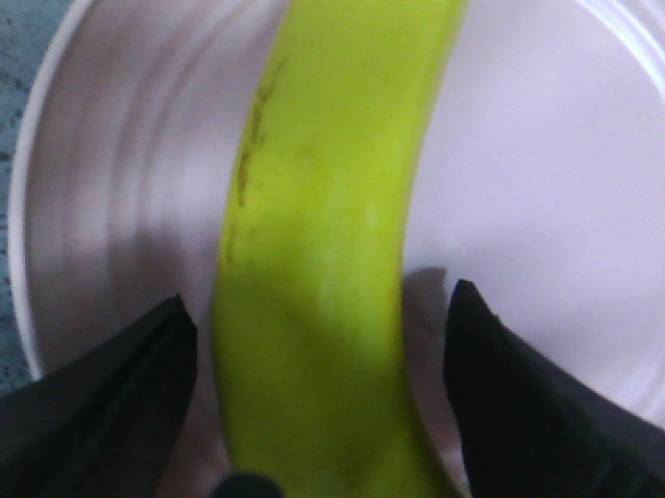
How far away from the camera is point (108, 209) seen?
12.1 centimetres

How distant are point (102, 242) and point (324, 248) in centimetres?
5.8

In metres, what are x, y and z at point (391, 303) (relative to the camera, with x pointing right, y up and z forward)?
(0.011, -0.015, 0.097)

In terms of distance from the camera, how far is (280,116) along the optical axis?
0.097m

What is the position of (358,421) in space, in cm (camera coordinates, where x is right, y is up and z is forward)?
(0.5, -3.6, 9.3)

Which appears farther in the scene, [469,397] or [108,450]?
[469,397]

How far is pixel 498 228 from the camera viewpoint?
0.139 meters

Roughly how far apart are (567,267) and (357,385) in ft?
0.257

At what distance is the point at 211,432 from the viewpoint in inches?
4.86

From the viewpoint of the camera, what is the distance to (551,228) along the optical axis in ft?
0.461

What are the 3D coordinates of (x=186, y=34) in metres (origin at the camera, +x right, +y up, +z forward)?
(-0.035, 0.046, 0.122)

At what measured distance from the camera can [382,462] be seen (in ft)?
0.309

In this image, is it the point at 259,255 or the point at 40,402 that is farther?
the point at 259,255

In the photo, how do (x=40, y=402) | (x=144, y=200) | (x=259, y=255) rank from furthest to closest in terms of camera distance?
1. (x=144, y=200)
2. (x=259, y=255)
3. (x=40, y=402)

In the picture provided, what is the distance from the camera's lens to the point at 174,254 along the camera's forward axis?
127 mm

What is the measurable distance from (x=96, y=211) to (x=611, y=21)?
0.461 ft

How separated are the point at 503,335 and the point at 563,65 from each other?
82mm

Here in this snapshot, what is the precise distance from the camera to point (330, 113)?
9.5cm

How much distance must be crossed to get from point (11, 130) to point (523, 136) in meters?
0.133

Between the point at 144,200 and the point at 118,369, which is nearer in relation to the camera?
the point at 118,369

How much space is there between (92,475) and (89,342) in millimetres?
45

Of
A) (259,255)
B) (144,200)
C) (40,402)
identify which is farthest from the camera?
(144,200)

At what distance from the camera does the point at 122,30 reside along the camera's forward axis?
112 mm
